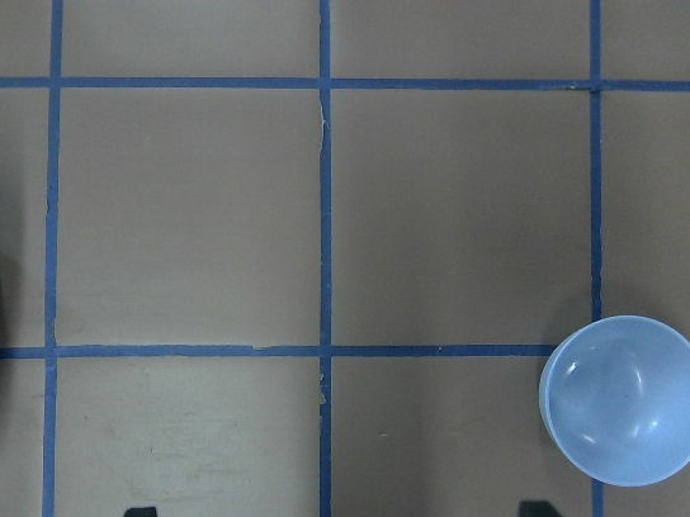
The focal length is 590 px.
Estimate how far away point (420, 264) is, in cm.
51.9
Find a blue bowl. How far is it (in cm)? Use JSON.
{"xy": [617, 380], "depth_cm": 51.5}
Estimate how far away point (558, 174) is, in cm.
52.3
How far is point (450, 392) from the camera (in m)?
0.516
